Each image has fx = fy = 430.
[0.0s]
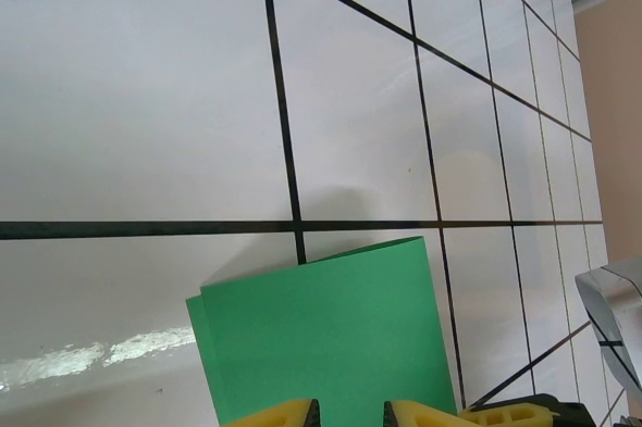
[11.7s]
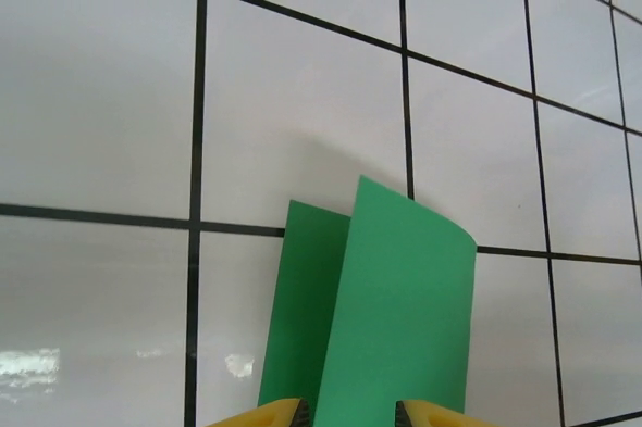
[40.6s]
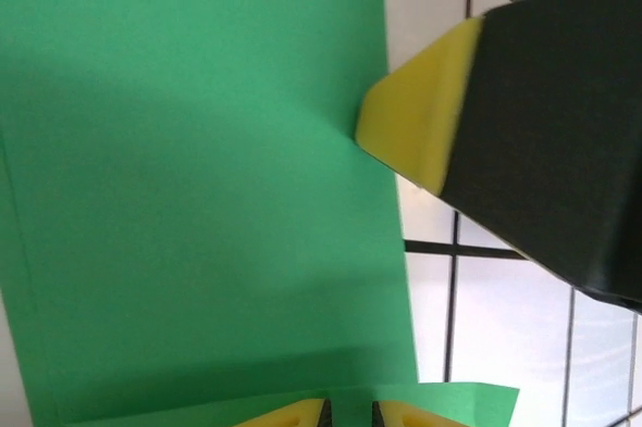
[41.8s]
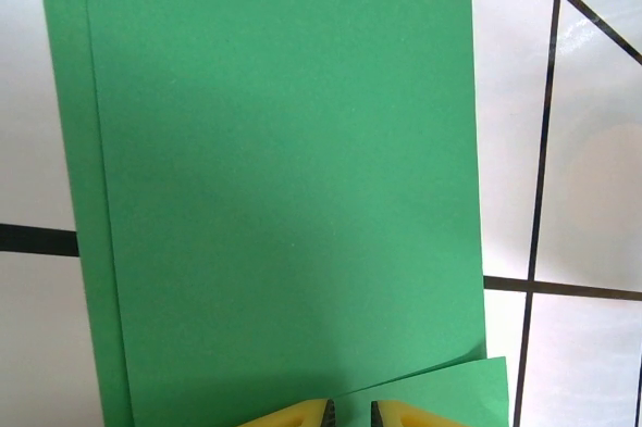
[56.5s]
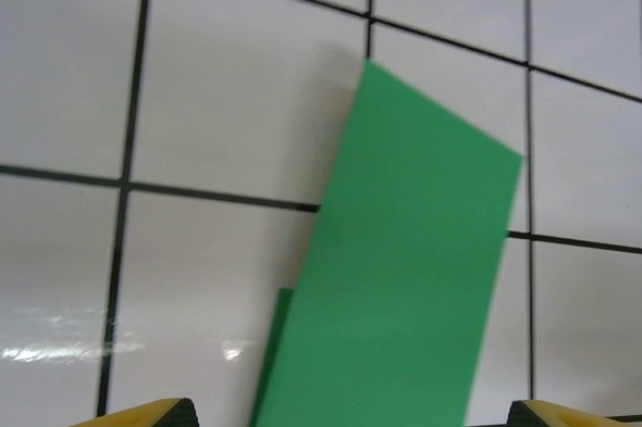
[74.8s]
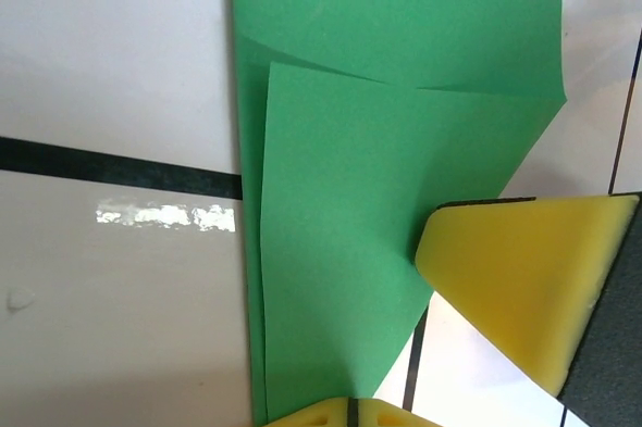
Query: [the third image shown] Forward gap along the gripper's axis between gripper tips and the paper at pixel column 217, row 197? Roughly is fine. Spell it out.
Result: One inch
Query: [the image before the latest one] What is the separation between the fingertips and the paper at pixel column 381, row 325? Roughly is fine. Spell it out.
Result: Four inches
